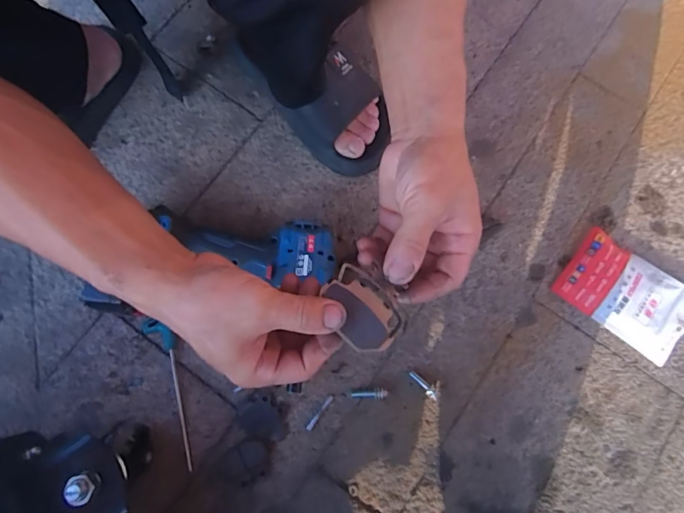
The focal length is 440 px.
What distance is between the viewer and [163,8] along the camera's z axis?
607 millimetres

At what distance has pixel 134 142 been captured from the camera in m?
0.557

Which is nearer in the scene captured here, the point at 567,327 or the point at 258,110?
the point at 567,327

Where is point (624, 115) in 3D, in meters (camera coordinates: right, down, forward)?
(0.368, -0.183, 0.568)

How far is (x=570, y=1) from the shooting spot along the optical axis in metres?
0.602

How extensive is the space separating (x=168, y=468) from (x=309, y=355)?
28.3cm

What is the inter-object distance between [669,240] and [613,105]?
7.38 inches

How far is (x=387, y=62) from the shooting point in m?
0.329

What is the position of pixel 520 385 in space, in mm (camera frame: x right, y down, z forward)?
(201, 144, 491)

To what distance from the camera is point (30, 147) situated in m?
0.266

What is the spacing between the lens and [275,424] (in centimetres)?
47.7

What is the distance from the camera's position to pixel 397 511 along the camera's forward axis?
1.513 feet

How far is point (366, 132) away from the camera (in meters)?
0.532

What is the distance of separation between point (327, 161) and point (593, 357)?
385 millimetres

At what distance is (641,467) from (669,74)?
49.2cm

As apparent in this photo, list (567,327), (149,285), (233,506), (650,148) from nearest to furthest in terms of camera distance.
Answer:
(149,285) < (233,506) < (567,327) < (650,148)

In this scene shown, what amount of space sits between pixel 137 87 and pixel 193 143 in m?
0.110

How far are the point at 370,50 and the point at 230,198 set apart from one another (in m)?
0.276

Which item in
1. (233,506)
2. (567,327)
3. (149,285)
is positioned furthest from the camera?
(567,327)

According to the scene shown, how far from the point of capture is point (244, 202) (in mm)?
545

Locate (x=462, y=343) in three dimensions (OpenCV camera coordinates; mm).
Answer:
(138, 99, 501)

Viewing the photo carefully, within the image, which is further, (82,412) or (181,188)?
(181,188)

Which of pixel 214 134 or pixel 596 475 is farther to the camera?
pixel 214 134
